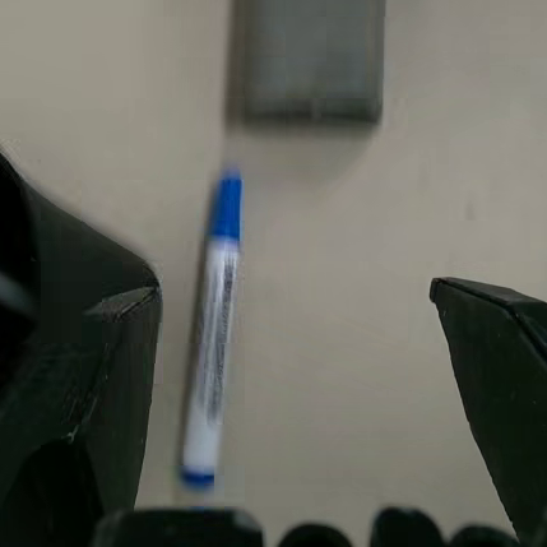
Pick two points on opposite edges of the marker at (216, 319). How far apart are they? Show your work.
Real size ~ 13.2 cm
Opposite edges: (197, 487), (234, 171)
Apparent size = sqrt((234 - 197)**2 + (487 - 171)**2) = 318 px
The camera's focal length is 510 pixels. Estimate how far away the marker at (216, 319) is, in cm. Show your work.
Distance from the camera = focal length * real size / apparent size = 510 * 13.2 / 318 = 21.2 cm
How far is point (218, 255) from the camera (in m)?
0.212
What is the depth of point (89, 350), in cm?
7.1
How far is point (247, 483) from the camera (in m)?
0.205
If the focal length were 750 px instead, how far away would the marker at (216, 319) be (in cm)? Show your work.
Distance from the camera = focal length * real size / apparent size = 750 * 13.2 / 318 = 31.1 cm
